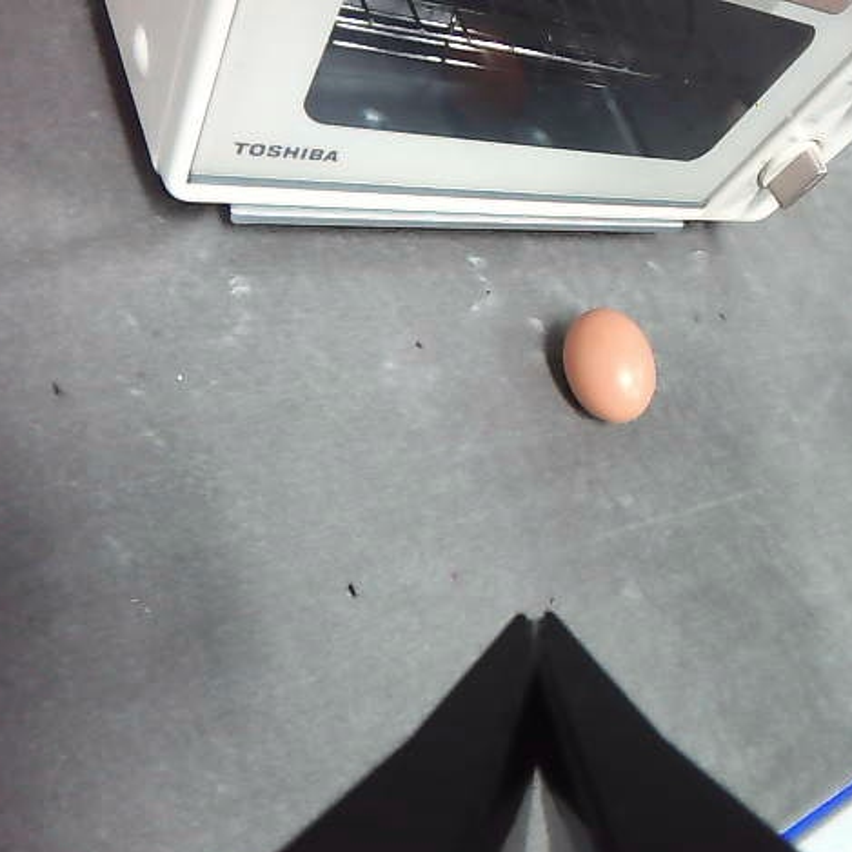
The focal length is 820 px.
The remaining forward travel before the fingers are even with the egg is 27.7 cm.
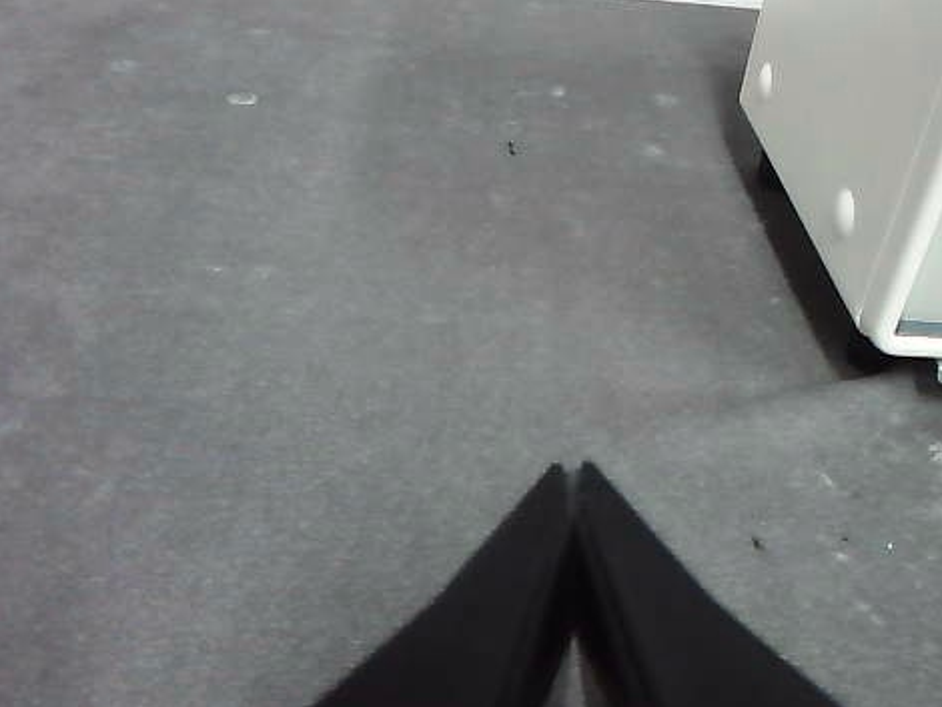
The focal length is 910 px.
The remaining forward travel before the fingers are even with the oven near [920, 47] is 18.1 cm.
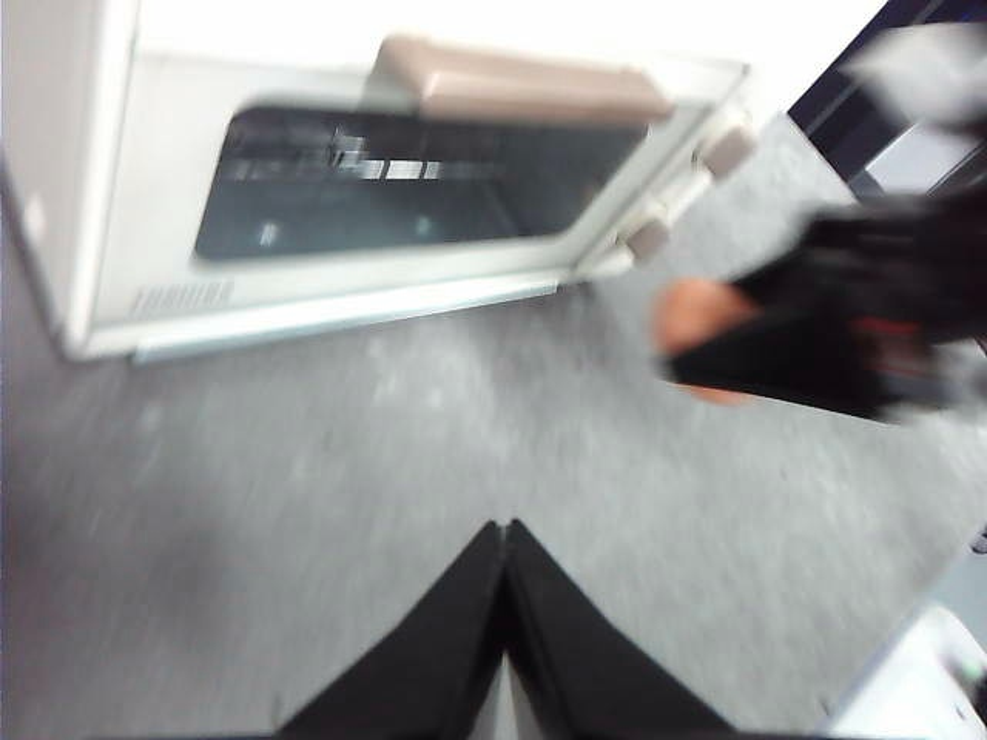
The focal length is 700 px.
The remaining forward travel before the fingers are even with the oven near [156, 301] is 17.1 cm.
